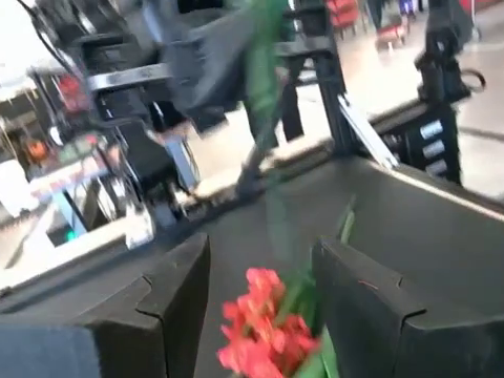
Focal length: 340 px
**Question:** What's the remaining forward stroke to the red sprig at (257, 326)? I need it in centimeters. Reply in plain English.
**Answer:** Along where the gripper points, the separation between its tips and the red sprig at (257, 326) is 14.8 cm.

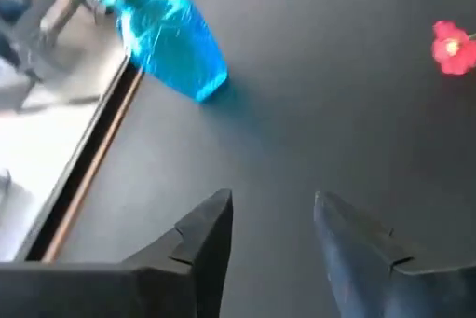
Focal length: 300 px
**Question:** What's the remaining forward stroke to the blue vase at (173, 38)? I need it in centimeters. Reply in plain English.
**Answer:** Along where the gripper points, the separation between its tips and the blue vase at (173, 38) is 18.0 cm.

